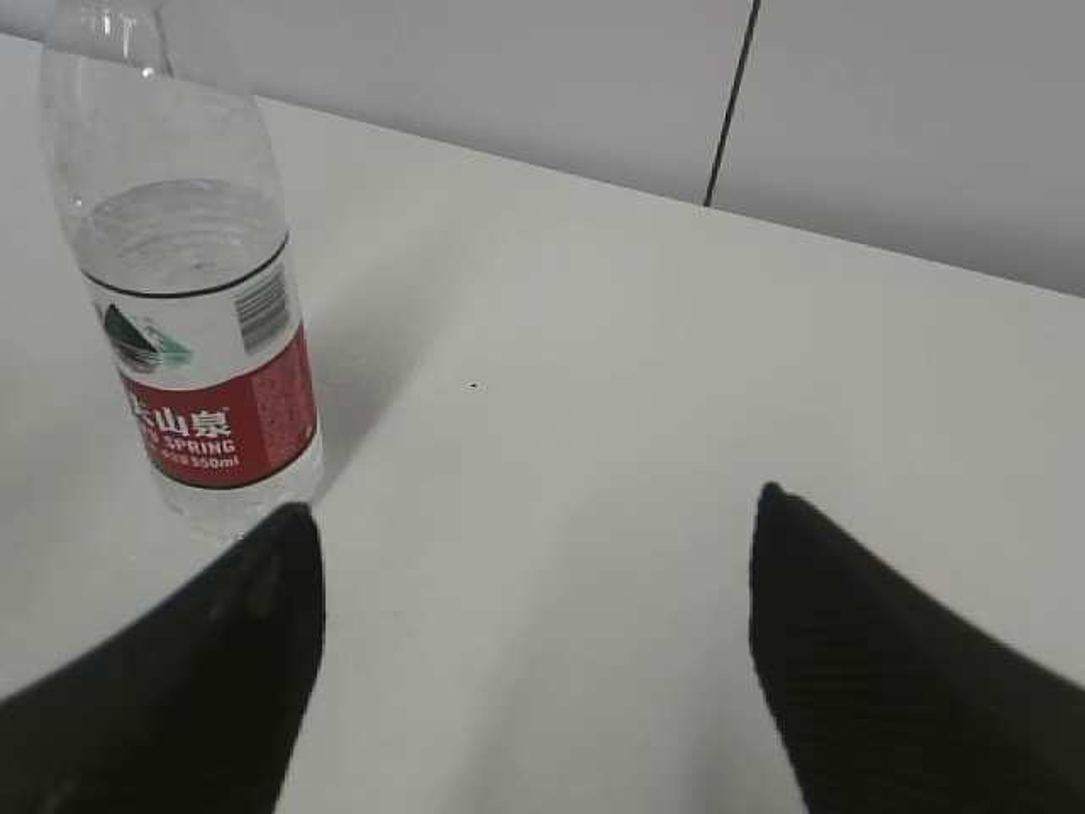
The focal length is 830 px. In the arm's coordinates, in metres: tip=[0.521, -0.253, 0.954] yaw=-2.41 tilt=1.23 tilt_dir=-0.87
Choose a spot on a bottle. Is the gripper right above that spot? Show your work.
Bottle: pixel (160, 161)
Going straight down, the gripper lands: below the image
Gap right in the image ≈ -0.100 m
Gap up in the image ≈ 0.138 m
Image right, in the arm's axes = (cos(yaw), sin(yaw)) = (cos(-2.41), sin(-2.41)) = (-0.744, -0.668)
Image up, in the arm's axes = (-sin(yaw), cos(yaw)) = (0.668, -0.744)
Move = gap right × image right + gap up × image up = -0.100 × (-0.744, -0.668) + 0.138 × (0.668, -0.744) = (0.167, -0.036) m
Target = tip + move = (0.521, -0.253) + (0.167, -0.036) = (0.688, -0.289) m
Length of the move = √(0.167² + (-0.036)²) = 0.171 m
Lined up (within 0.02 m)? 0.171 ≥ 0.02, so no
